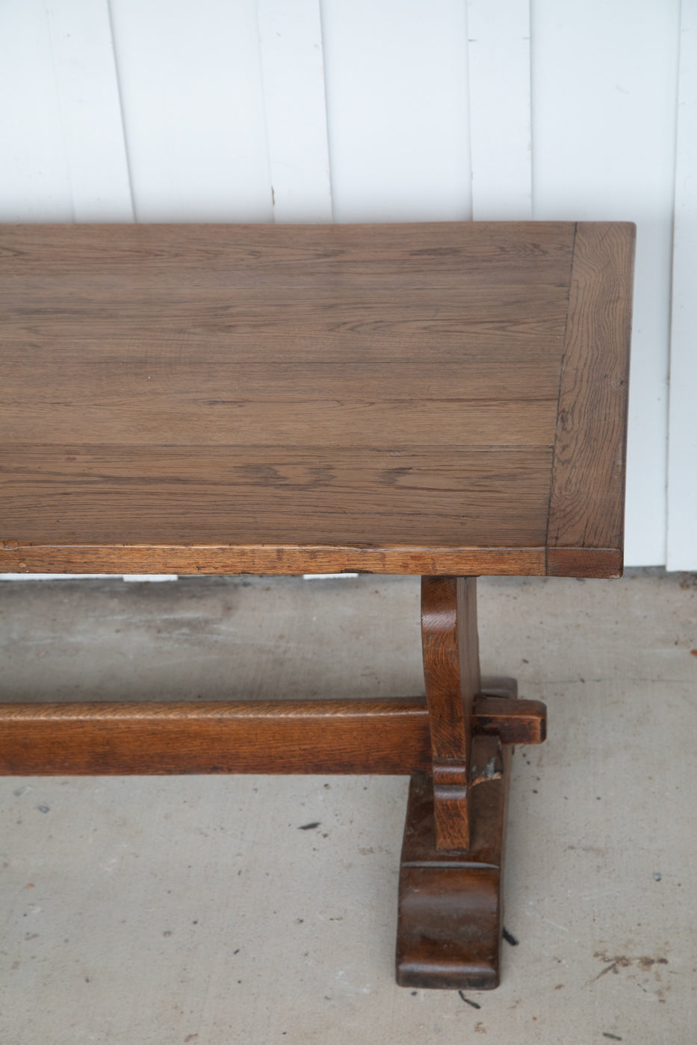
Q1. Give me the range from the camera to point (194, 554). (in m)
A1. 1.6m

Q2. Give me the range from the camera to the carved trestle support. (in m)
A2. 1.9m

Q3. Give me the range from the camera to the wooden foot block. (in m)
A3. 1.9m

